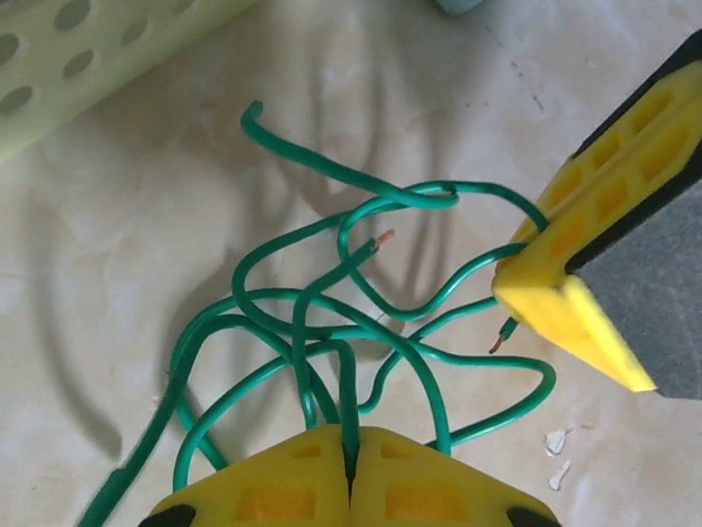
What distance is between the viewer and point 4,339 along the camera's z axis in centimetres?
10.5

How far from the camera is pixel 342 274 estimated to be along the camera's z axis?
0.13m

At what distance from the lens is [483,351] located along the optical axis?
15.0 centimetres

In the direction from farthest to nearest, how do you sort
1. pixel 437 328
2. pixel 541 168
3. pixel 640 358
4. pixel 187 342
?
pixel 541 168 → pixel 437 328 → pixel 187 342 → pixel 640 358

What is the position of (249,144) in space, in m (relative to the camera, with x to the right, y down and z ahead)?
(-0.028, -0.033, 0.138)

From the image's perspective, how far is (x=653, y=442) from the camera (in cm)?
16.6

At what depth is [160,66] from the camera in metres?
0.13

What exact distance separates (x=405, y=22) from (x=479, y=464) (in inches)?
5.67

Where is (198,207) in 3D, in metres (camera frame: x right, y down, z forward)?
(-0.039, -0.014, 0.128)

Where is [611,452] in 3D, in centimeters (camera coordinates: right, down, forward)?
(8.3, 6.1, 15.8)

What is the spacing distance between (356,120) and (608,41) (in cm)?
13.4

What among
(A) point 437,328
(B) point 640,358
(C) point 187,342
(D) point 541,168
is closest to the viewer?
(B) point 640,358

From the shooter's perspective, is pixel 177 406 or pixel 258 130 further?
pixel 258 130

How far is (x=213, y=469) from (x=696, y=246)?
0.11m

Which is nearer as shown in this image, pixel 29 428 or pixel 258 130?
pixel 29 428

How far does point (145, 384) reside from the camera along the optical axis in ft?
0.37

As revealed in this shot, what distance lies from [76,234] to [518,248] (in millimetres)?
104

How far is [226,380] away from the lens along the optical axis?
0.12 metres

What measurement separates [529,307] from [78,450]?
0.338 feet

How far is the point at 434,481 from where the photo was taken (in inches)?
2.79

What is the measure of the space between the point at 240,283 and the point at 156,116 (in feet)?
0.17

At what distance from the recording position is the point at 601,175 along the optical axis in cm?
10.2

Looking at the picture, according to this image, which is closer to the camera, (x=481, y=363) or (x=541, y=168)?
(x=481, y=363)
